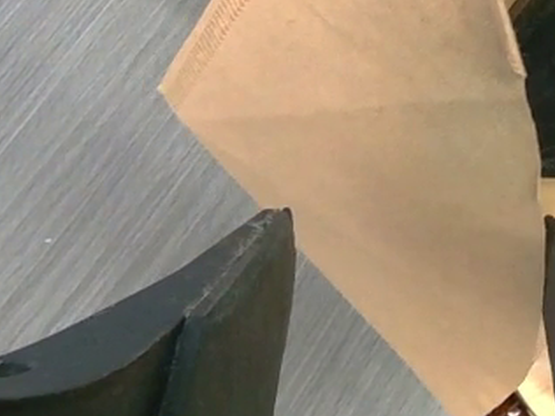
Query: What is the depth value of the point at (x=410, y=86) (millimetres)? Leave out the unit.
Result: 131
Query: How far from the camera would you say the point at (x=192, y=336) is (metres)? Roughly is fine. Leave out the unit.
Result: 0.09
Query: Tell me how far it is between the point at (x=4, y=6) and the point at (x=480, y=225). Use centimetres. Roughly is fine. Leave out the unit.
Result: 40
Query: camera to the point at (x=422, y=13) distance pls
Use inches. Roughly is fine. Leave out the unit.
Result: 5
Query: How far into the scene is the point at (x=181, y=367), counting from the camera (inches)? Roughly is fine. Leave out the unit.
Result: 4
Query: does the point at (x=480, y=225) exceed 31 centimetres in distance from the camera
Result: no
